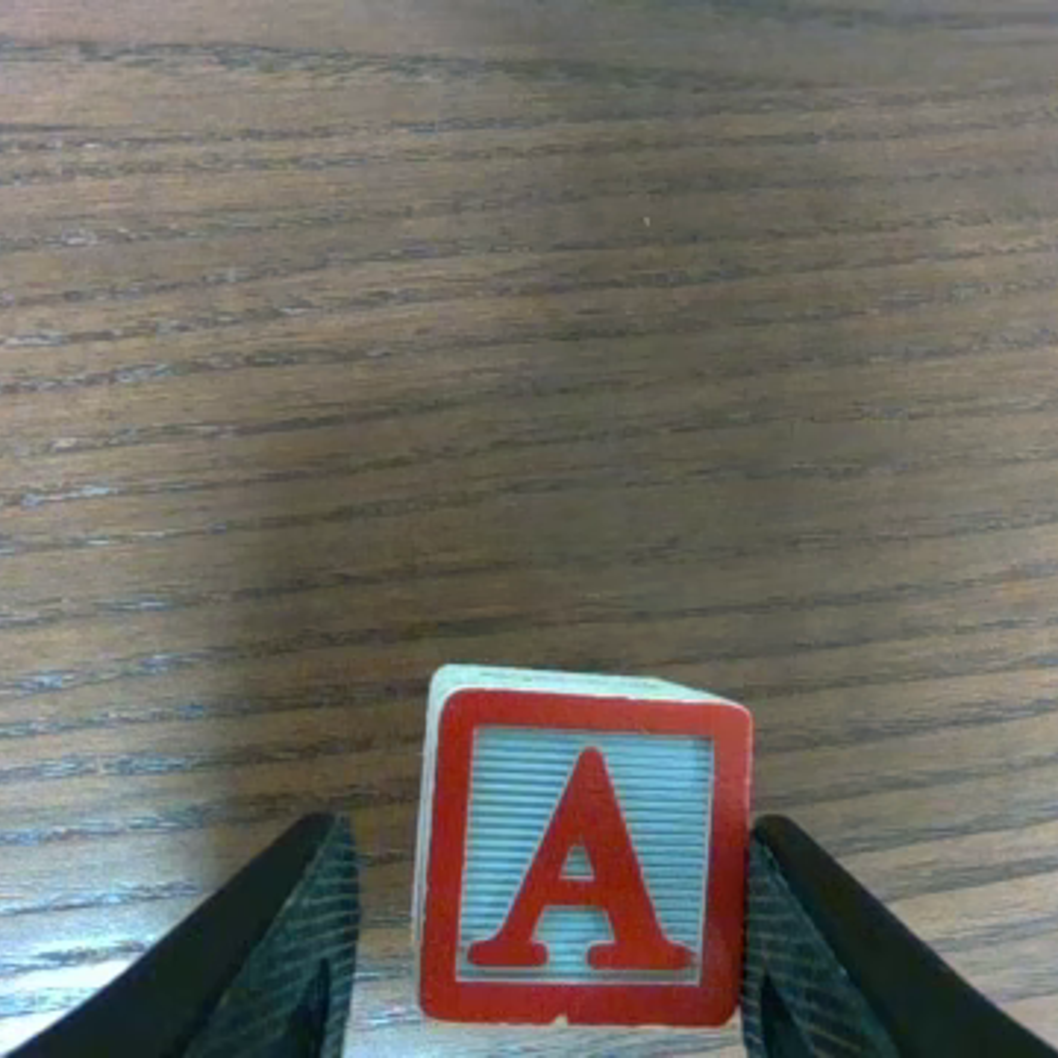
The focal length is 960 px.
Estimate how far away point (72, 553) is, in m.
0.111
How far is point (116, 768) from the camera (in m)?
0.110
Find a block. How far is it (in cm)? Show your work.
Location: (580, 850)
Opposite edges: (417, 841), (746, 857)
Span in the image = sqrt((746 - 417)^2 + (857 - 841)^2) = 329 px
Actual span: about 3.0 cm
Depth = focal length * actual span / span in the image = 960 * 3.0 / 329 = 8.8 cm
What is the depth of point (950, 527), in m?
0.126
